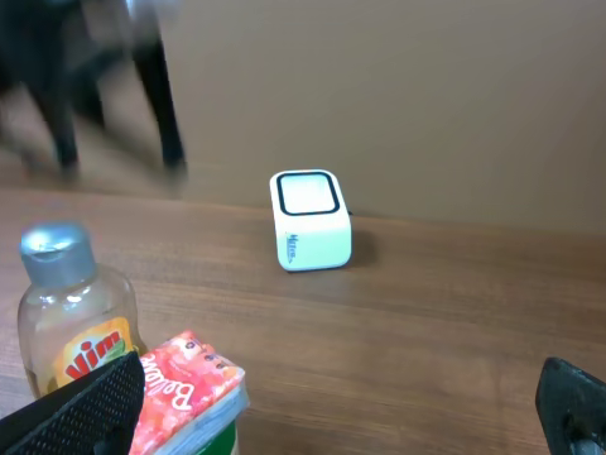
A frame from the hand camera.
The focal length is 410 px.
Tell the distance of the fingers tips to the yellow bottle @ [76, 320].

Estimated at 18.8 cm.

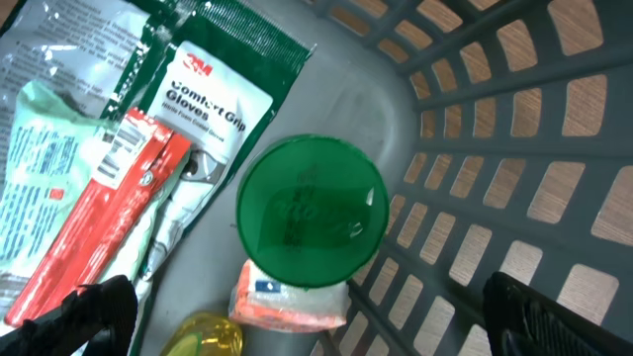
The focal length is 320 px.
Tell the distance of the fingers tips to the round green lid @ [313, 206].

Estimated at 4.1 cm.

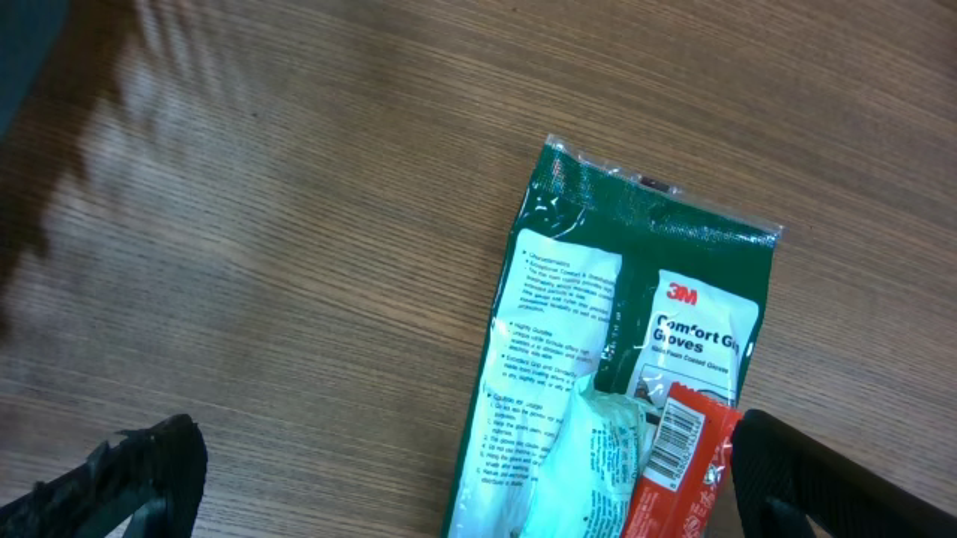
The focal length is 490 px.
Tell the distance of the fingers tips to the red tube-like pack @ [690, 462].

Estimated at 12.9 cm.

